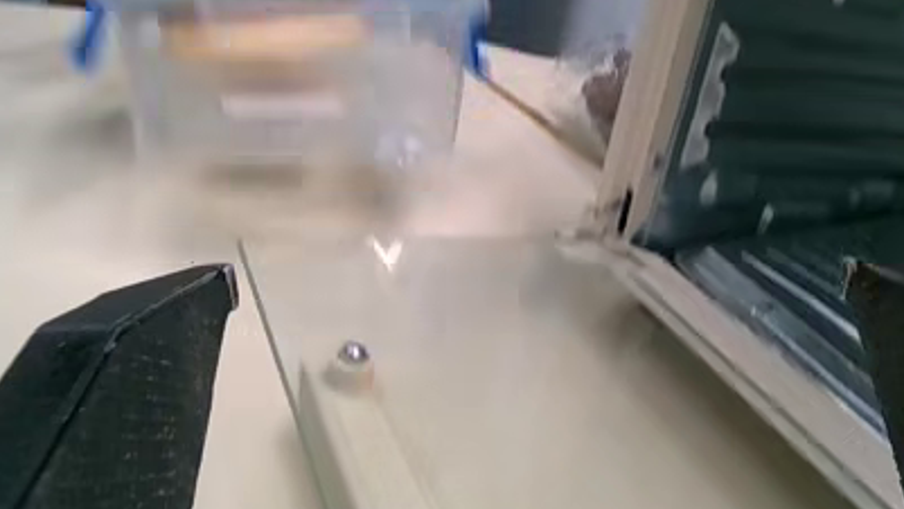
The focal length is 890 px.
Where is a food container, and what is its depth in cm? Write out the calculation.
Location: (251, 68)
Endpoints: (117, 42), (473, 50)
Size in the image = sqrt((473 - 117)^2 + (50 - 42)^2) = 356 px
True size: about 13.9 cm
Depth = focal length * true size / size in the image = 890 * 13.9 / 356 = 34.8 cm
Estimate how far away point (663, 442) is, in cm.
29.8
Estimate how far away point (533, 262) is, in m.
0.42
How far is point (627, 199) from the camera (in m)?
0.35
